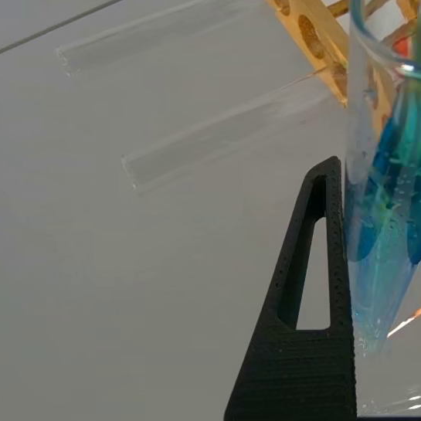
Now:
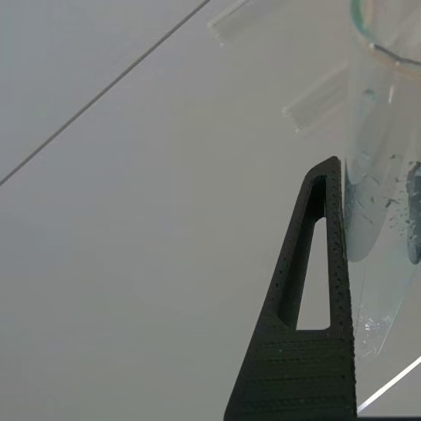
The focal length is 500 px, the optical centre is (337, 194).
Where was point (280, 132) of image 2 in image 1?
[130, 173]
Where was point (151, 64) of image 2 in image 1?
out of view
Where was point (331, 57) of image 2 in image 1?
[201, 108]
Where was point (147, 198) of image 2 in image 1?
out of view
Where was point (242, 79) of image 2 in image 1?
[99, 110]
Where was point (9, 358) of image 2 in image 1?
out of view
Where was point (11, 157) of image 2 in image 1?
out of view
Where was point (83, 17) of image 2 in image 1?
out of view
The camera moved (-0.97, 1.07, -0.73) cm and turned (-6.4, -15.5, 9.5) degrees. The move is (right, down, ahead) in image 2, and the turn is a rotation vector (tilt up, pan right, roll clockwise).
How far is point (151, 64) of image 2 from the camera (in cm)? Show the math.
In image 1: out of view, so can't triangulate
Depth by eye ≈ 52.6 cm
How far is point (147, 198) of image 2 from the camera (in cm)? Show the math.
In image 1: out of view, so can't triangulate
Depth by eye ≈ 49.0 cm
